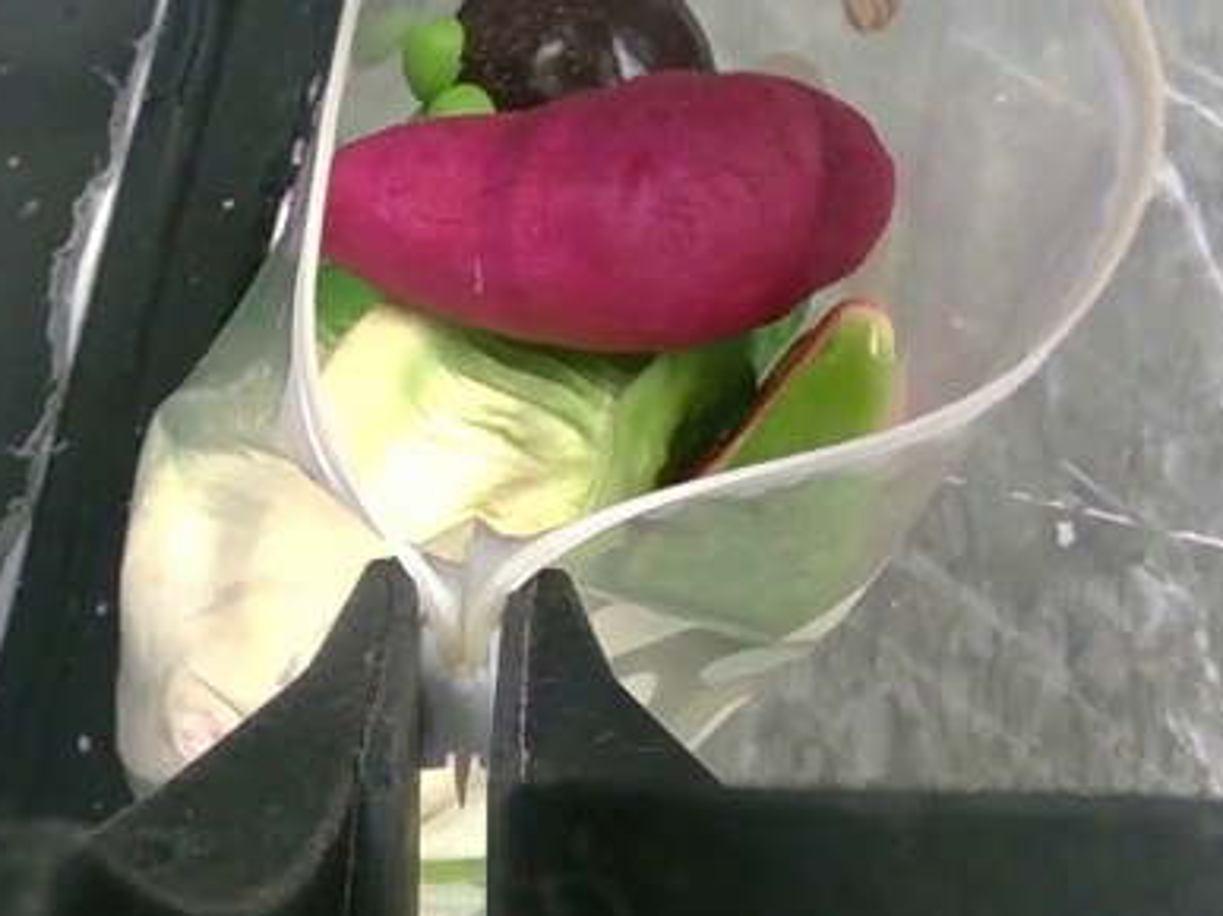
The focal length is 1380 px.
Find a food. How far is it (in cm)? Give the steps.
Location: (617, 222)
Edges: (327, 211), (889, 211)
Apparent size = 889 - 327 = 562 px
True size ~ 10.4 cm
Distance = focal length * true size / apparent size = 1380 * 10.4 / 562 = 25.5 cm
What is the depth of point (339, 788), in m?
0.084
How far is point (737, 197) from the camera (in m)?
0.238
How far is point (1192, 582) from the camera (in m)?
0.444
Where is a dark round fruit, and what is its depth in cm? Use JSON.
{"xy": [573, 17], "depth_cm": 27.8}
